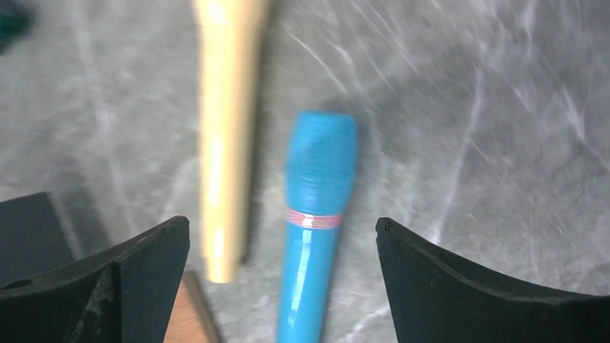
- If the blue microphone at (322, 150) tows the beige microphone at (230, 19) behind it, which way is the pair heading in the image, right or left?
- Right.
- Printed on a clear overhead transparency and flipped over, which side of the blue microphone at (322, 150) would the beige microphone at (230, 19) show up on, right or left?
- Right.
